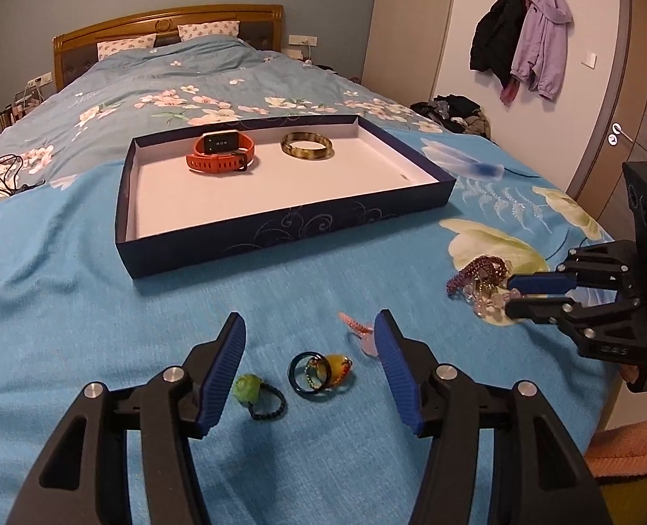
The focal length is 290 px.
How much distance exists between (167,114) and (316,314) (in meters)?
0.545

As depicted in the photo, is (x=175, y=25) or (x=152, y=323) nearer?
(x=152, y=323)

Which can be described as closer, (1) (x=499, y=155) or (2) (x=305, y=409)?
(2) (x=305, y=409)

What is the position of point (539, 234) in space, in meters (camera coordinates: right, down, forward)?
(0.256, -0.028, 0.272)

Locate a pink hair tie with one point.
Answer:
(360,334)

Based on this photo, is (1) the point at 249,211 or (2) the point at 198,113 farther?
(2) the point at 198,113

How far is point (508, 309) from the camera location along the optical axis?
0.587ft

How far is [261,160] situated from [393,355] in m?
0.258

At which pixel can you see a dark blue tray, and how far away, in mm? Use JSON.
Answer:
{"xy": [286, 232], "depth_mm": 200}

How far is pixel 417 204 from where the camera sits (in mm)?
254

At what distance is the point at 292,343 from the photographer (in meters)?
0.153

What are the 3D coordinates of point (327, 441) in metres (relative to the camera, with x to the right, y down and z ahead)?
(0.003, 0.084, 0.117)

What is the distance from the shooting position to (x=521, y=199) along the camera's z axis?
336mm

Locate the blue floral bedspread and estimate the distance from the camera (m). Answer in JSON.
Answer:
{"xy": [71, 317], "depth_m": 0.128}

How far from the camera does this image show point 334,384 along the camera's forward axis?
0.134 metres

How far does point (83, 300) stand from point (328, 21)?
264.3 cm

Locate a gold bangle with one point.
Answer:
(307,147)

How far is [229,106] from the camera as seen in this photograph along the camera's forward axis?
59.9 cm

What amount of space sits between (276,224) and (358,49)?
273.0 cm

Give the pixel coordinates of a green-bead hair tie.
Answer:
(254, 391)

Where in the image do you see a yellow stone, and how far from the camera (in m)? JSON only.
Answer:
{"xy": [321, 370], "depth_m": 0.135}

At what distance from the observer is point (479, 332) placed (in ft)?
0.568

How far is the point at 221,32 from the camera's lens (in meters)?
1.379
